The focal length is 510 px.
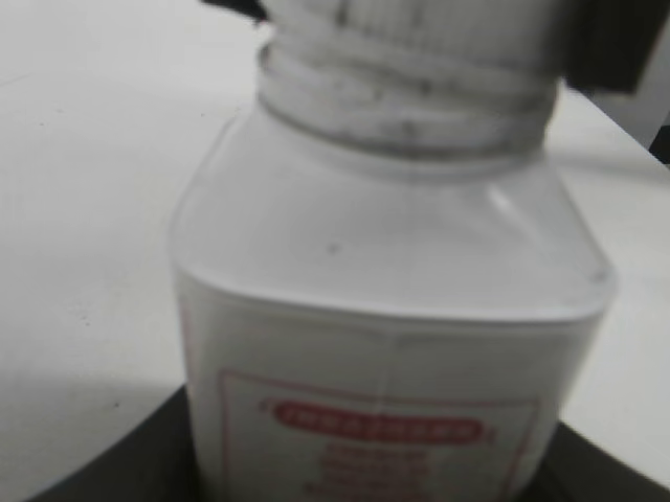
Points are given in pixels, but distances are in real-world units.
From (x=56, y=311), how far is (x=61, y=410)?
3.8 centimetres

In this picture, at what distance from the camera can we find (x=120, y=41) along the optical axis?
38.9 cm

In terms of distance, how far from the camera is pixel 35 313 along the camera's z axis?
154 mm

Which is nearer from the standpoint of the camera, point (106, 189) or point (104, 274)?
point (104, 274)

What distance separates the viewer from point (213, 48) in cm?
41.1

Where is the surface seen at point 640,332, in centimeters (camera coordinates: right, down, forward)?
(11.3, 3.6, 19.2)

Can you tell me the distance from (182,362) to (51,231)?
8.0 cm

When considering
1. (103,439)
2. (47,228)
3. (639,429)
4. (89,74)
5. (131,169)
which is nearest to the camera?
(103,439)

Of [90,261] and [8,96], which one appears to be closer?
[90,261]

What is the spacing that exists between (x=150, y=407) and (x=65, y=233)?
0.281 ft

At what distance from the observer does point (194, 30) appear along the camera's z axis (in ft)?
1.460

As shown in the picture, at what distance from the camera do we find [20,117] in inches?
10.16

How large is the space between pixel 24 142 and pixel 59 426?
0.533 feet

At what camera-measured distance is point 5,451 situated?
11.5 centimetres

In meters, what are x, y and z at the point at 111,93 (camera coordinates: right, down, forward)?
(-0.130, -0.082, 0.303)

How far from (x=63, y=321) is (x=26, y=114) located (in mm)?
159

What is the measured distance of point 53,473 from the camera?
0.378ft

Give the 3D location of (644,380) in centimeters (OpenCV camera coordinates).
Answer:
(10.2, 4.8, 17.1)

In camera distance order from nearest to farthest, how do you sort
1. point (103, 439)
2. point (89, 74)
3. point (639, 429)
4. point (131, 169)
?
1. point (103, 439)
2. point (639, 429)
3. point (131, 169)
4. point (89, 74)

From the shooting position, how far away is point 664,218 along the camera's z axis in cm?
27.8

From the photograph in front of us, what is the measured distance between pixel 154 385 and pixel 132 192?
10.4 cm

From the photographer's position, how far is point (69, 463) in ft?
0.387

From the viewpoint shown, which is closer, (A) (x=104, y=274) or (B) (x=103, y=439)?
(B) (x=103, y=439)
